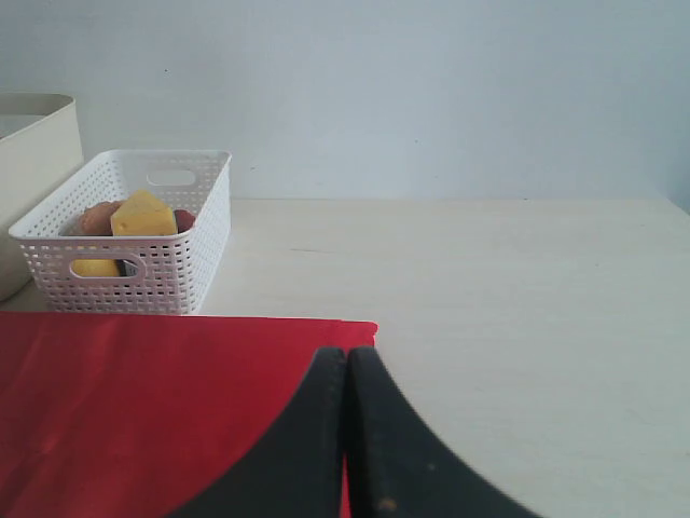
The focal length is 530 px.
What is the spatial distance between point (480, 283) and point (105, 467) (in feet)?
1.172

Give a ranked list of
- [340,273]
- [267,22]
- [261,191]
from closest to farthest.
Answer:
[340,273], [267,22], [261,191]

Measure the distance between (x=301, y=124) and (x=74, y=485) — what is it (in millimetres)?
459

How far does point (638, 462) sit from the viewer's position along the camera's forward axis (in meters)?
0.343

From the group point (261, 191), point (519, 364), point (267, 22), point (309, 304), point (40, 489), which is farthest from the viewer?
point (261, 191)

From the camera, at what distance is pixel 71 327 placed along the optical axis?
1.430 feet

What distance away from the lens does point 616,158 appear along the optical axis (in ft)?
2.217

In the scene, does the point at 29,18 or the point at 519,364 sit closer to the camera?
the point at 519,364

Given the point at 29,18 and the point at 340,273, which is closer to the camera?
the point at 340,273

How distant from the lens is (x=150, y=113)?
2.154ft

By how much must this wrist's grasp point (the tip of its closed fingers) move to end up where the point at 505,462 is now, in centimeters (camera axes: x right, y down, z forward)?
(10.2, 10.9, 22.3)

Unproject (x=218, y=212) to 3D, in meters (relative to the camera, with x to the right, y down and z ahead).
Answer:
(-0.127, -0.027, 0.541)

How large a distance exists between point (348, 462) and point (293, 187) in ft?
2.014

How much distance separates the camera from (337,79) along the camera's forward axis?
63.1 cm

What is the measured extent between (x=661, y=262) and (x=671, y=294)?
61mm

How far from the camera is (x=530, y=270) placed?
1.799ft

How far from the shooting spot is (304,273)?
0.542 meters

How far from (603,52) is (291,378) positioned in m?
0.510

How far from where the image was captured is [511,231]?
623mm

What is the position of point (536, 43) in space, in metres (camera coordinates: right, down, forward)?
(0.219, -0.221, 0.608)

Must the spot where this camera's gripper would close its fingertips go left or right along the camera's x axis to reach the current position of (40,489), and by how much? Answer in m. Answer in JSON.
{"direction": "left", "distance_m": 0.179}

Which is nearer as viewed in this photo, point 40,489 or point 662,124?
point 40,489

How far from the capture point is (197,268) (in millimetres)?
468

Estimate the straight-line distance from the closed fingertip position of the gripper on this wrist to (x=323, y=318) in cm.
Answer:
35.7

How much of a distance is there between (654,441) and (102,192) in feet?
1.827

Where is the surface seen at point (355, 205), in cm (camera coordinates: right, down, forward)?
(1.6, -4.3, 68.7)

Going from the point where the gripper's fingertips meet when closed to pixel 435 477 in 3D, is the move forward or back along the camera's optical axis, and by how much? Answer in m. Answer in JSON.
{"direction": "back", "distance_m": 0.051}
